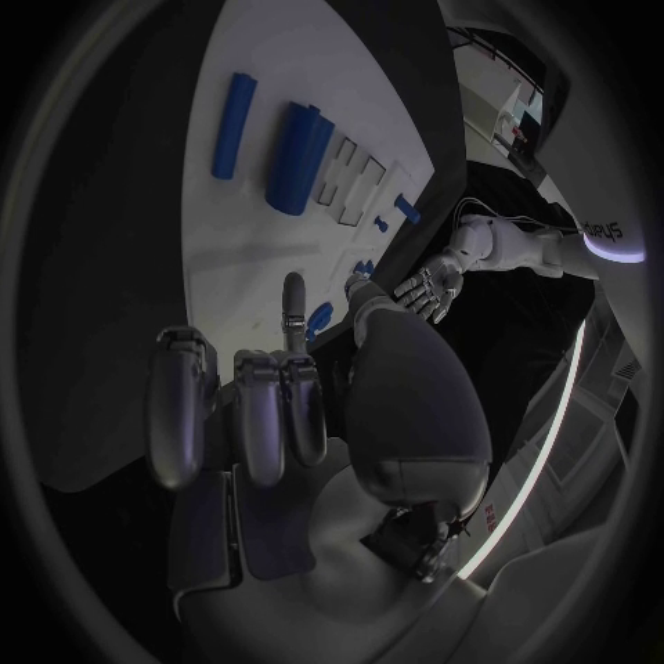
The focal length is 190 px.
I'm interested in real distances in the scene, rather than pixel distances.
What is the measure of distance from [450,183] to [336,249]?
411 mm

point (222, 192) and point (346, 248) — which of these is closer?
point (222, 192)

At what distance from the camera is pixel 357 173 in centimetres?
15.8

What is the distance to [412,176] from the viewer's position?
248 mm

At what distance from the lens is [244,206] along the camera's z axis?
0.125 meters

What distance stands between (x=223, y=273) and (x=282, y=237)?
0.067 meters

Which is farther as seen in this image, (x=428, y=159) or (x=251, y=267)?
(x=428, y=159)

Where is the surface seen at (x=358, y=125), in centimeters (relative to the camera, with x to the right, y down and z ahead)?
(3.0, -15.6, 13.2)

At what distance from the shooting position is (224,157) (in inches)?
3.10

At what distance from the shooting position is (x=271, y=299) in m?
0.213

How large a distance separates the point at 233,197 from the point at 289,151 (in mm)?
50

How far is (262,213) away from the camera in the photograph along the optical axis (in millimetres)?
141

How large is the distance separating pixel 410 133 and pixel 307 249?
0.188 m

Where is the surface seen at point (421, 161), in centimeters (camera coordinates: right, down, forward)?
(15.3, -22.4, 23.2)

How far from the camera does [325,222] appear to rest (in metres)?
0.203

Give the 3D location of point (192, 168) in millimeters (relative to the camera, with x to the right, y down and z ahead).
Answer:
(-83, -81, 79)

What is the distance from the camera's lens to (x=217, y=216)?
0.374 feet

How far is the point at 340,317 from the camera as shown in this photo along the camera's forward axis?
500 mm

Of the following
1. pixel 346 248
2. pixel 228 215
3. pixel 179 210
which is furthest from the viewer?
pixel 346 248

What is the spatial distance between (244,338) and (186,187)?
0.159 metres

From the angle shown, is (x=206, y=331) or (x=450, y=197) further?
(x=450, y=197)

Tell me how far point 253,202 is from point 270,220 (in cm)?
2.5

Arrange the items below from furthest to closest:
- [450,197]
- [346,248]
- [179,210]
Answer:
[450,197], [346,248], [179,210]
